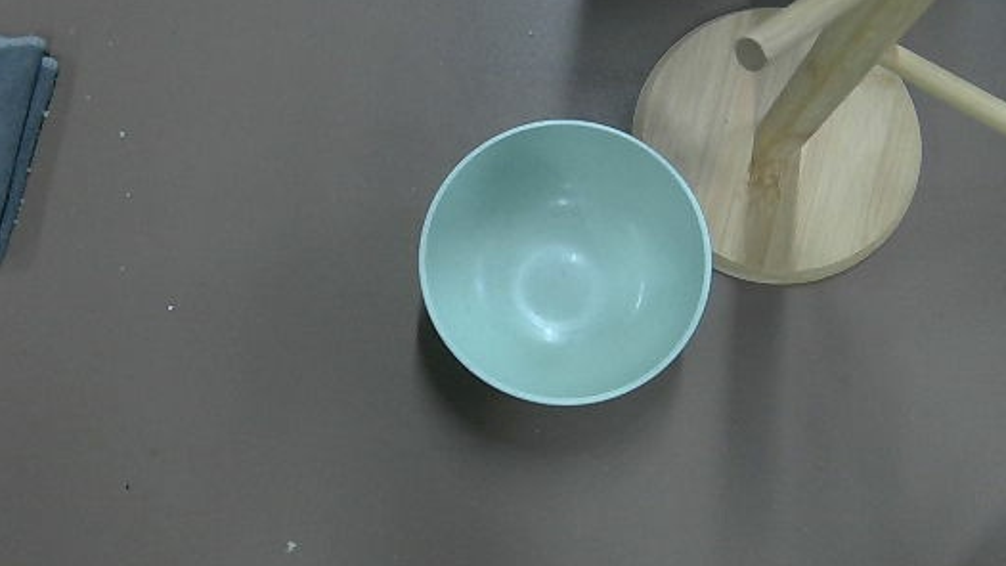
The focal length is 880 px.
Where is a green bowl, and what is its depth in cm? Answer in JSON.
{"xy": [565, 249], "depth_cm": 45.5}
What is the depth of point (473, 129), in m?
0.483
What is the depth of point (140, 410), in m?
0.456
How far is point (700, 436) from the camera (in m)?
0.446
